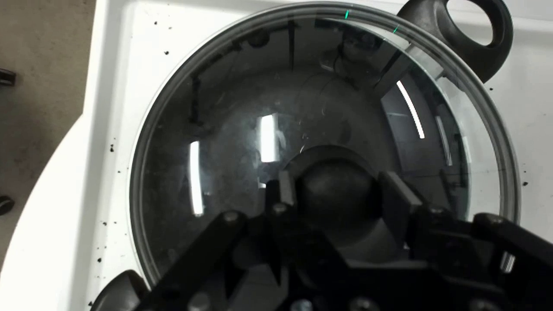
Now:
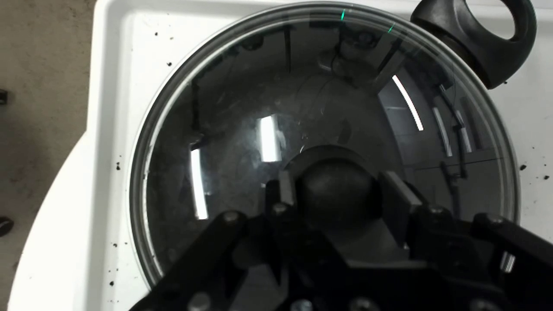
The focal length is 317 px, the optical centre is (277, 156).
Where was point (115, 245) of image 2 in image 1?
[104, 224]
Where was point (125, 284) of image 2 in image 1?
[112, 261]
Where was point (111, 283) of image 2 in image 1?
[99, 260]
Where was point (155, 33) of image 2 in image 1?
[155, 22]
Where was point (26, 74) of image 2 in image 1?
[34, 58]
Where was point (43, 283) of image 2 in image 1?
[35, 256]
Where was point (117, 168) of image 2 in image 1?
[111, 150]
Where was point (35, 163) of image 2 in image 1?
[39, 145]
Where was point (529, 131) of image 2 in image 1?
[512, 137]
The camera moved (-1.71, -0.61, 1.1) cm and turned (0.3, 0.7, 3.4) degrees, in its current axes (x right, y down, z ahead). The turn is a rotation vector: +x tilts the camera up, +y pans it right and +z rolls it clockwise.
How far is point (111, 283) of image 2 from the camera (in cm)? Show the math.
Same point in image 1: (99, 260)
Lens distortion: small
With the camera's turn undone = (99, 260) rotated by (-0.3, -0.7, -3.4) degrees = (100, 273)
Parallax in x = 100 - 111 = -11 px
Pixels from centre = 100 - 277 = -177 px
Depth = (focal length * move right - pixels from centre * move ahead) / parallax = (317 * (-1.71) - (-177) * 1.1) / (-11) = (-542.07 - (-194.7)) / (-11) = -347.37 / (-11) = 31.6 cm
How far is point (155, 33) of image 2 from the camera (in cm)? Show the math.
Same point in image 1: (155, 22)
Lens distortion: small
With the camera's turn undone = (155, 22) rotated by (-0.3, -0.7, -3.4) degrees = (143, 31)
Parallax in x = 143 - 155 = -12 px
Pixels from centre = 143 - 277 = -134 px
Depth = (focal length * move right - pixels from centre * move ahead) / parallax = (317 * (-1.71) - (-134) * 1.1) / (-12) = (-542.07 - (-147.4)) / (-12) = -394.67 / (-12) = 32.9 cm
